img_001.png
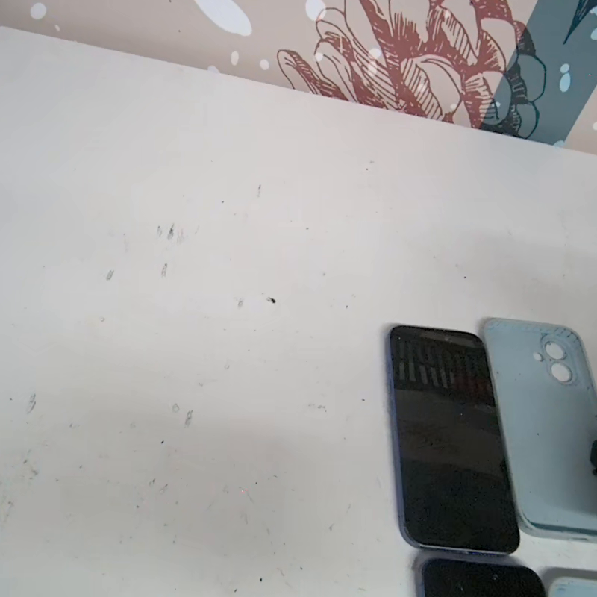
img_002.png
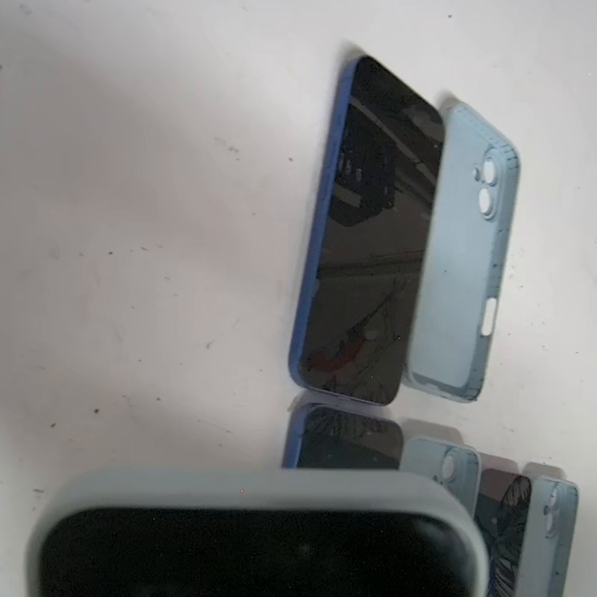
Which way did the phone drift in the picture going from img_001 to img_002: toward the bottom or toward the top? Toward the top.
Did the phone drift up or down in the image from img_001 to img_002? Up.
